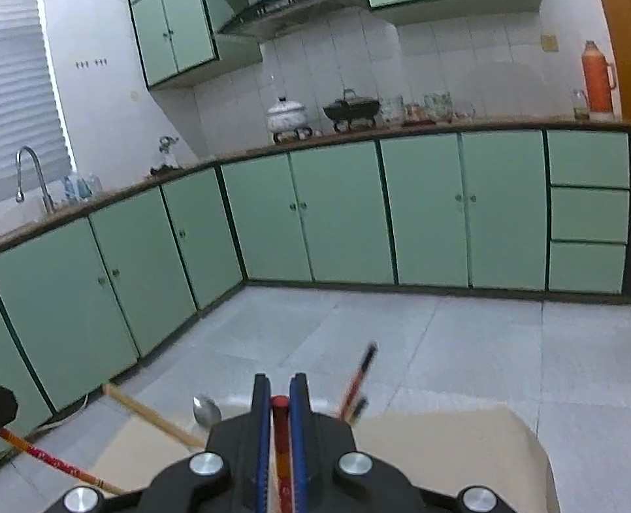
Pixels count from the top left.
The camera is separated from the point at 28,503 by 3 feet.
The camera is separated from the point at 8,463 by 3 feet.
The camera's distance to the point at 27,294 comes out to 4 feet.
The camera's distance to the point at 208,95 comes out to 9 feet.
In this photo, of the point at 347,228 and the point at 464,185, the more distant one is the point at 347,228.
